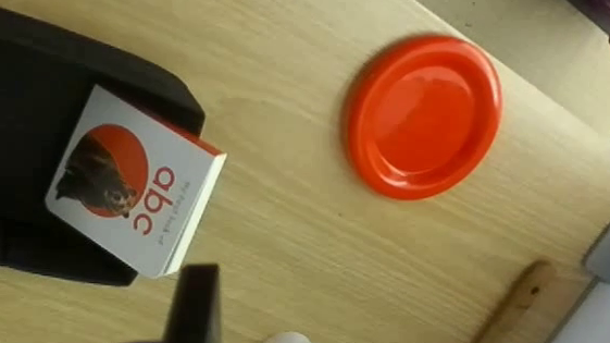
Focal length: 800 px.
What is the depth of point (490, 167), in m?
0.686
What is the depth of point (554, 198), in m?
0.728
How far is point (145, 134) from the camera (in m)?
0.503
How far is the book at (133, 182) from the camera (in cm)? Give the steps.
Real size ≈ 9.3 cm
Opposite edges: (100, 246), (164, 123)
Apparent size = √((164 - 100)² + (246 - 123)²) = 139 px
Depth = focal length · real size / apparent size = 800 · 9.3 / 139 = 53.5 cm
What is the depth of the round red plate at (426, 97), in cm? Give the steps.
Real size ≈ 13.3 cm
Opposite edges: (424, 37), (424, 197)
Apparent size = 197 - 37 = 160 px
Depth = focal length · real size / apparent size = 800 · 13.3 / 160 = 66.5 cm
